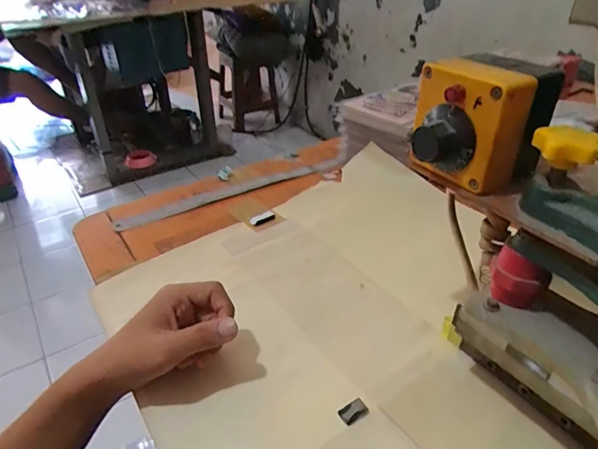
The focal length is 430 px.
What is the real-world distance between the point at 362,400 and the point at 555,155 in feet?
0.767

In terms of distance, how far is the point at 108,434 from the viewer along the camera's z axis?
1.136 m

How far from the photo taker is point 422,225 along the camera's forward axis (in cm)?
57.6

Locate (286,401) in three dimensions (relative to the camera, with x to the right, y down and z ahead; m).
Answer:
(-0.011, 0.149, 0.362)

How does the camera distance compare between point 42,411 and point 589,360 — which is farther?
point 42,411

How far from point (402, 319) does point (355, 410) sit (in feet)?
0.407

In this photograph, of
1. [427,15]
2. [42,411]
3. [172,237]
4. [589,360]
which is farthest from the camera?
[427,15]

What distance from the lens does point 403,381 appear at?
1.256ft

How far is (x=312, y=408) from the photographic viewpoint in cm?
35.4

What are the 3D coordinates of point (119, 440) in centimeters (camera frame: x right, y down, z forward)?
(-47.8, 57.2, 114.4)

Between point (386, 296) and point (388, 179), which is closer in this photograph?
point (386, 296)

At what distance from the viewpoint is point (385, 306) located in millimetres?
461

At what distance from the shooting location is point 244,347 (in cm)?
40.5

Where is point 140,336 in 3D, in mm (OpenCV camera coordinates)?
(-130, 92, 354)

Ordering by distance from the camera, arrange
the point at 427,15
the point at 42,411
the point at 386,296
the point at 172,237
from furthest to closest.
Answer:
the point at 427,15
the point at 172,237
the point at 386,296
the point at 42,411

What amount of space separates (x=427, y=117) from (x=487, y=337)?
171 mm

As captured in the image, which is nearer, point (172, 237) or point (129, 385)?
point (129, 385)

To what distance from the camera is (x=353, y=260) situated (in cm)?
52.3

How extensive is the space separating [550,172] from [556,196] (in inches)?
0.62

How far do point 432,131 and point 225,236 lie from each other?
0.327m

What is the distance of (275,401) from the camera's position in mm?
363

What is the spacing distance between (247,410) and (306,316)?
0.385 ft

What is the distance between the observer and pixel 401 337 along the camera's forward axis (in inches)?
16.61
